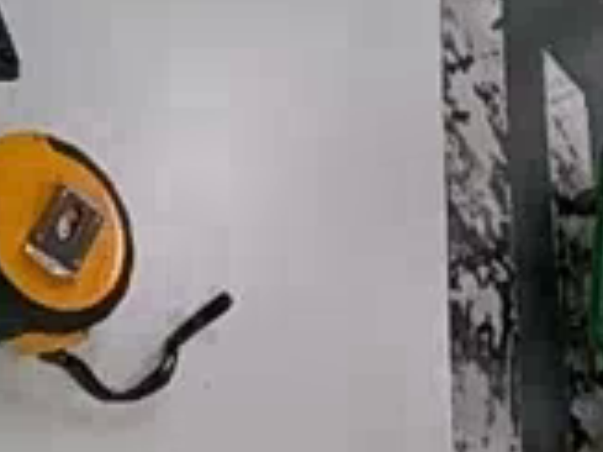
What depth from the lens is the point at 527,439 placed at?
2256 millimetres

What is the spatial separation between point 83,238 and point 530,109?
2.767 metres

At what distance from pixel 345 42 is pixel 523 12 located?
2.686 m

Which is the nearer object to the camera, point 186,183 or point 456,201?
point 186,183

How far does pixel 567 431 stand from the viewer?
8.191 ft

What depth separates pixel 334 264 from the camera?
0.476 meters

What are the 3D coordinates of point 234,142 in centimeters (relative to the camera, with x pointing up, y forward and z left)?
(4.3, 43.5, 3.5)

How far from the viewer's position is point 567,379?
2.594 meters

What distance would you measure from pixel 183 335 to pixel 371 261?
0.175 m

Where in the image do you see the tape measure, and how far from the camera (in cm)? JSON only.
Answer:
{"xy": [27, 242], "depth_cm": 27.6}

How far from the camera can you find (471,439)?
2018 mm

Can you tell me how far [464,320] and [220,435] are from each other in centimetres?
183.0

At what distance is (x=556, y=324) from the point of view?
262.4 centimetres

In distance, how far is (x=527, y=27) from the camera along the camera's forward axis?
119.88 inches

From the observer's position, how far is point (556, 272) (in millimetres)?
2725

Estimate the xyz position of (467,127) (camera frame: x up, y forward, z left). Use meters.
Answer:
(0.290, 2.445, -0.499)

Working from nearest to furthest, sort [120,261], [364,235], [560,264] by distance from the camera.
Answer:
[120,261]
[364,235]
[560,264]

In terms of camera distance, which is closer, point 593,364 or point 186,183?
point 186,183
